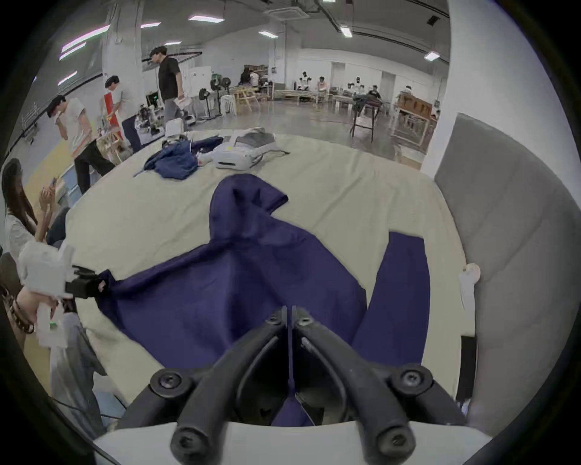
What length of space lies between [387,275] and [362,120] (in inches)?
112.59

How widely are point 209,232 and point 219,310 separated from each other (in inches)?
7.46

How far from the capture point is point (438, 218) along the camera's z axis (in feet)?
1.467

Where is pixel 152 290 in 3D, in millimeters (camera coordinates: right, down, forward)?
(-275, 115, 257)

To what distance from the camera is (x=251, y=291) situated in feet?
0.904

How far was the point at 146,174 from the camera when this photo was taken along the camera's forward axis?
592mm

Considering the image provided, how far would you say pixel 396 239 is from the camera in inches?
14.94

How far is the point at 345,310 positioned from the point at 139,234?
0.544m

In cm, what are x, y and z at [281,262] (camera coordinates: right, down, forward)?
(-1.7, 5.6, 32.4)

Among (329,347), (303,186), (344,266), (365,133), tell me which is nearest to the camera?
(329,347)

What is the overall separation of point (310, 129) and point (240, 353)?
3319mm

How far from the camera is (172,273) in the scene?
11.28 inches

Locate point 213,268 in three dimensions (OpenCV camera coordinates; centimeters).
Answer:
(-14.8, 6.9, 30.6)

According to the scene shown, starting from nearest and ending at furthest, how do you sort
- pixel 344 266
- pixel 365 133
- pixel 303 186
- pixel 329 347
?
pixel 329 347, pixel 344 266, pixel 303 186, pixel 365 133

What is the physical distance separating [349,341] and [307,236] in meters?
0.223

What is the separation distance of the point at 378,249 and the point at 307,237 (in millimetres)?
167

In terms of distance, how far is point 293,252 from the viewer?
0.339 m

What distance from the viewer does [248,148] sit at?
52.8cm

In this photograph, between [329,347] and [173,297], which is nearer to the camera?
[329,347]

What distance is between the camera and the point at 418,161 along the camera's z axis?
6.889 feet

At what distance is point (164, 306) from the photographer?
241 mm

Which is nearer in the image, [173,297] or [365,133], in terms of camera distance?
[173,297]

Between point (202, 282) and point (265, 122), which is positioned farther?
point (265, 122)
